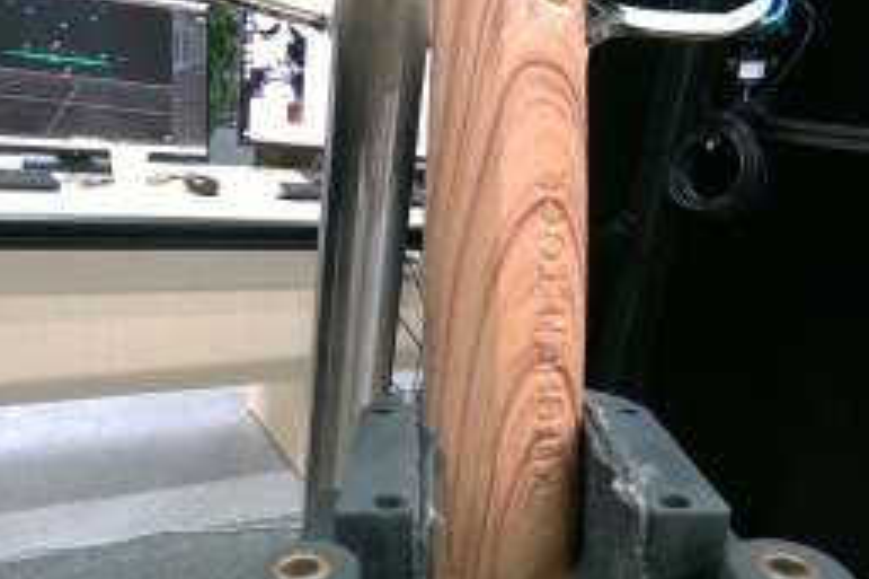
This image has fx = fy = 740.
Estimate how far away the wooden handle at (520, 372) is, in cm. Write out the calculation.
Actual span ≈ 2.1 cm
Endpoints: (424, 372), (583, 372)
Apparent span = 583 − 424 = 159 px
Distance = focal length × actual span ÷ apparent span = 740 × 2.1 ÷ 159 = 9.8 cm
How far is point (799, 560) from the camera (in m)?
0.072
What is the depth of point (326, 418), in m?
0.167
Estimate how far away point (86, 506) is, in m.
1.779
